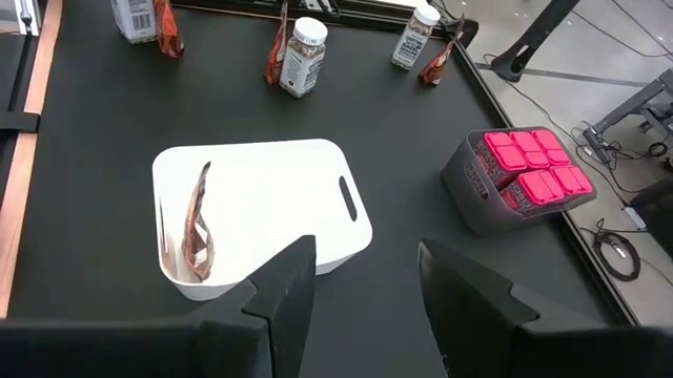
Distance of the point at (128, 276) from the lens?
a) 33.2 centimetres
b) 18.4 centimetres
Answer:
a
i need the depth for the point at (603, 321)
a) 151.5 centimetres
b) 48.2 centimetres
c) 85.4 centimetres
d) 27.2 centimetres
Answer:
b
Guess how far the point at (450, 60) is from the lens.
a) 18.9 centimetres
b) 73.6 centimetres
c) 145.2 centimetres
d) 37.3 centimetres
Answer:
b
